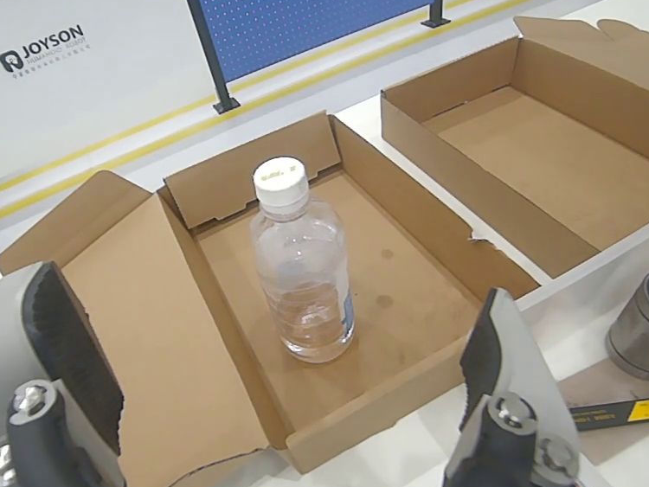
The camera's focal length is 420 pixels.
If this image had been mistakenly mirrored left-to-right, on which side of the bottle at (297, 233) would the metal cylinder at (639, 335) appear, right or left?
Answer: left
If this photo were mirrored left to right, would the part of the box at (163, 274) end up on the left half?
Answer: no
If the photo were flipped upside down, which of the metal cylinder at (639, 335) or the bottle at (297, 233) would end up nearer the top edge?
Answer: the metal cylinder
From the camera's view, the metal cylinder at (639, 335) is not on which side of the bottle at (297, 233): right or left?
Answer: left
